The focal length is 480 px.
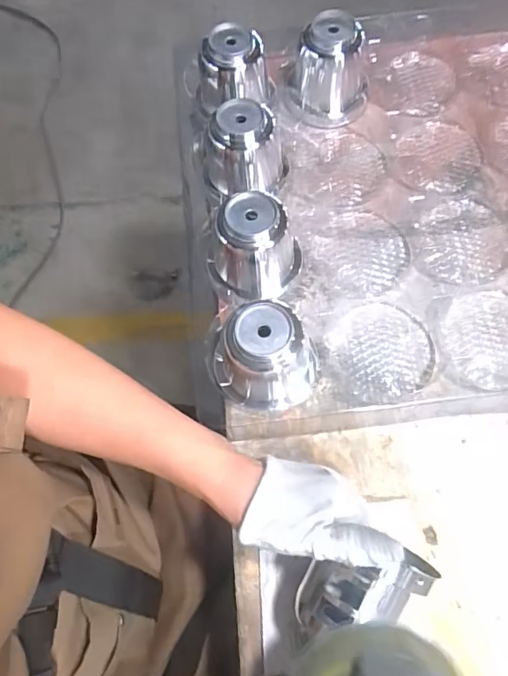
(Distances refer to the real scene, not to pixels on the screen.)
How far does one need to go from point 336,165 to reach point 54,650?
1.654ft

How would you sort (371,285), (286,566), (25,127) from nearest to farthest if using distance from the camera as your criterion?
(286,566)
(371,285)
(25,127)

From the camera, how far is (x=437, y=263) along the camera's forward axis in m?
0.479

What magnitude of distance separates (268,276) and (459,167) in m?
0.257

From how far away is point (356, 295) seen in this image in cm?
46.7

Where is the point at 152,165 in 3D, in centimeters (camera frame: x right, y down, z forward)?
(-31.1, -52.8, 151.6)

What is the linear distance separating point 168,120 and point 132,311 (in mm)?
638

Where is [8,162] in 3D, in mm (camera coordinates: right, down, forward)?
(-781, -558, 1585)

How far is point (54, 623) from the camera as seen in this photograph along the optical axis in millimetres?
330

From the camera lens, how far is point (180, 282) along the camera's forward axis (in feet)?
4.165

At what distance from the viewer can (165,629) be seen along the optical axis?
1.465 feet

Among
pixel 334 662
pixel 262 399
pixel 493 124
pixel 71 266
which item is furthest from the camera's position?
pixel 71 266

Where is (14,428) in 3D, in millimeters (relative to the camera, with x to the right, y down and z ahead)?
(-134, 51, 273)

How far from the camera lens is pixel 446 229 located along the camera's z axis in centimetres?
49.5

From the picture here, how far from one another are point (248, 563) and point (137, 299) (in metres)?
1.004

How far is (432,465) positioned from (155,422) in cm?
23.6

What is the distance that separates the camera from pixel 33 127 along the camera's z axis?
160.0cm

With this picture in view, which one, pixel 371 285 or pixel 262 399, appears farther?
pixel 371 285

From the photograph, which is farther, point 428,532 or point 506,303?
point 506,303

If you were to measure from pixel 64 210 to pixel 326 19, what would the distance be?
1.120 meters

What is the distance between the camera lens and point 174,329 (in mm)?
1272

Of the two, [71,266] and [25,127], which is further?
[25,127]

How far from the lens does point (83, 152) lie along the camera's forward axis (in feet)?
5.112
